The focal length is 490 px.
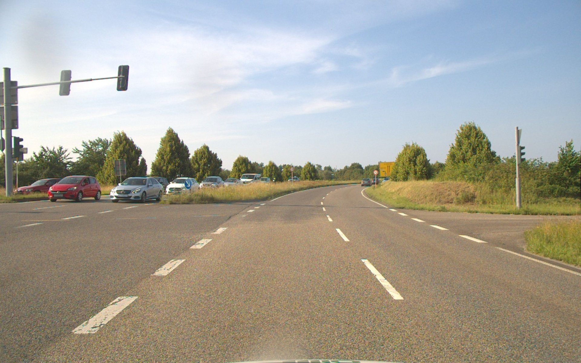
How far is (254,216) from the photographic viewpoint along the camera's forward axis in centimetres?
1951

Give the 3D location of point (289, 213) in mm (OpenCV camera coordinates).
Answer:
(-266, 1483, 21687)

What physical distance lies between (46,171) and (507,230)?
68868 millimetres

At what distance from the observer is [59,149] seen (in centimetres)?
7647

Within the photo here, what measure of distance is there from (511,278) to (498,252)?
3.16 metres

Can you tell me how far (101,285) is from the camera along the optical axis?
6.90 m

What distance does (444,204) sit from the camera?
28.9 meters

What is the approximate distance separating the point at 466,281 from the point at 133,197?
23.4m

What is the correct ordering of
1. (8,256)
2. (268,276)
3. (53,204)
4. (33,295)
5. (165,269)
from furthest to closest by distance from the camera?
1. (53,204)
2. (8,256)
3. (165,269)
4. (268,276)
5. (33,295)

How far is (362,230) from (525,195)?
1773 centimetres

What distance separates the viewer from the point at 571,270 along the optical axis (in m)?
8.66

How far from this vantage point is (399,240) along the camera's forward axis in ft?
41.3

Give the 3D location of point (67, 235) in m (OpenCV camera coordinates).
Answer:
(-5.90, 1.41, 12.65)

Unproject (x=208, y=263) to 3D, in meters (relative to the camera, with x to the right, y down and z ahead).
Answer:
(-1.56, 1.46, 8.81)

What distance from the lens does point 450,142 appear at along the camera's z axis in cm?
4720

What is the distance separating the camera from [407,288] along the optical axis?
7082 mm

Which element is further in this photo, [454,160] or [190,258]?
[454,160]

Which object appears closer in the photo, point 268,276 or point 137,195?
point 268,276

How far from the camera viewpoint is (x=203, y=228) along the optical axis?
49.1 feet

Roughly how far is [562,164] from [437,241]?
21966 millimetres

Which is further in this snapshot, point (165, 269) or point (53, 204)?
point (53, 204)

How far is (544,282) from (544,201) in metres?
22.6

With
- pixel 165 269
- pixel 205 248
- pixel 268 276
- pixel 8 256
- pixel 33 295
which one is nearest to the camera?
pixel 33 295
